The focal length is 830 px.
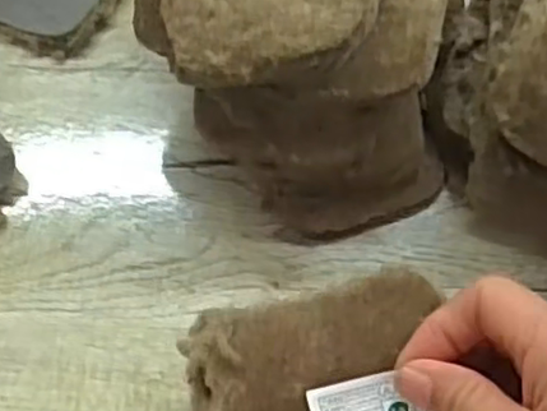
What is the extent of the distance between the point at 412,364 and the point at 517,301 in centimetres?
4.4

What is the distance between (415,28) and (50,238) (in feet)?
0.639

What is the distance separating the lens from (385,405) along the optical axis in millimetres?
306

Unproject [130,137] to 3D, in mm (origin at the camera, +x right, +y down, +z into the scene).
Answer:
(-73, -35, 424)

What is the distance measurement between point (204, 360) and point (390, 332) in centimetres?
7.2

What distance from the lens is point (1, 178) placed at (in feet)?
1.309

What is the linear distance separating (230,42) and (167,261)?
0.113 metres

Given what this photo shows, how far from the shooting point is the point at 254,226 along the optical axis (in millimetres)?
402

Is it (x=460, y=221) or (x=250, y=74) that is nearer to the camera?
(x=250, y=74)

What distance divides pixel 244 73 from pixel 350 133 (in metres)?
0.064

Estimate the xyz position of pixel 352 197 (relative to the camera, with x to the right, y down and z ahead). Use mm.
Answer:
(37, -4, 393)

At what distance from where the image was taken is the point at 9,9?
44.9 cm

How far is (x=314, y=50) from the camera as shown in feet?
1.072

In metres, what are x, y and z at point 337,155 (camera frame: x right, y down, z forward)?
(0.029, -0.023, 0.377)

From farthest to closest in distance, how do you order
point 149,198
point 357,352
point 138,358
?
point 149,198, point 138,358, point 357,352

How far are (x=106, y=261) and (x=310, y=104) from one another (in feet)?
0.397

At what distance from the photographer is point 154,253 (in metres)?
0.394

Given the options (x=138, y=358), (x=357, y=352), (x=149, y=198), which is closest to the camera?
(x=357, y=352)

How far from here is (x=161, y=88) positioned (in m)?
0.438

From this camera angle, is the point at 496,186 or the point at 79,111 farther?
the point at 79,111

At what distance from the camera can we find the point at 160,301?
0.381 meters

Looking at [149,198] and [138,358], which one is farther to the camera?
[149,198]

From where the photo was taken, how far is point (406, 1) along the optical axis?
377 millimetres
